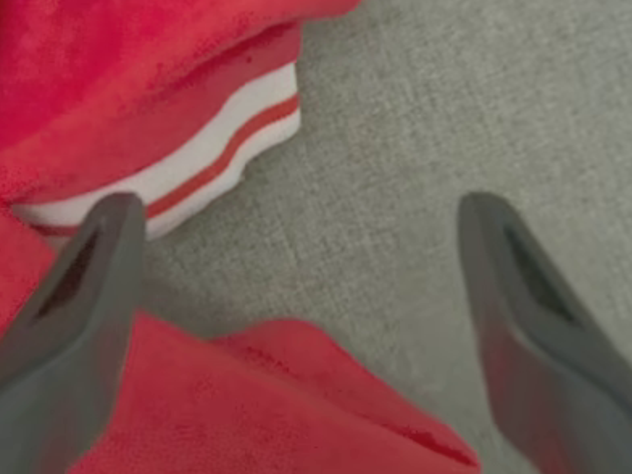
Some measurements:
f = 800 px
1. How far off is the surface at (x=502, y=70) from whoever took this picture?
Around 18.6 centimeters.
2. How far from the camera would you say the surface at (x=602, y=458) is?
Around 7.3 centimeters.
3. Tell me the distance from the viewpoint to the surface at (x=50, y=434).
Around 7.8 centimeters.
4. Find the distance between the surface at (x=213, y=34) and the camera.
Around 13.6 centimeters.
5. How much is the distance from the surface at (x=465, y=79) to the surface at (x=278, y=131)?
Around 4.9 centimeters.
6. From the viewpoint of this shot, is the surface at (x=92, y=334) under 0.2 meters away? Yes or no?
Yes.
